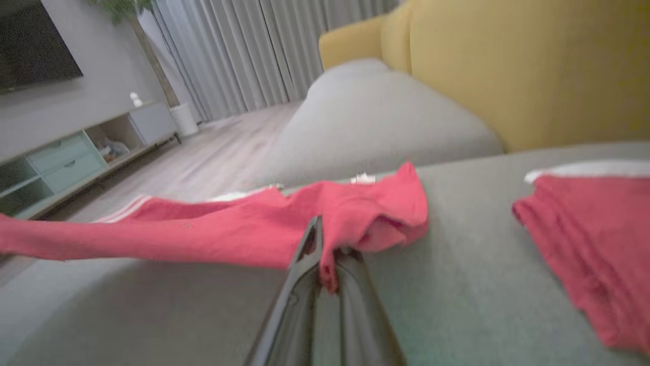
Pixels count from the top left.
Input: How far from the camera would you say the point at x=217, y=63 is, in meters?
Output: 3.280 meters
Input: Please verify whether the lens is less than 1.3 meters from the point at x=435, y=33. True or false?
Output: true
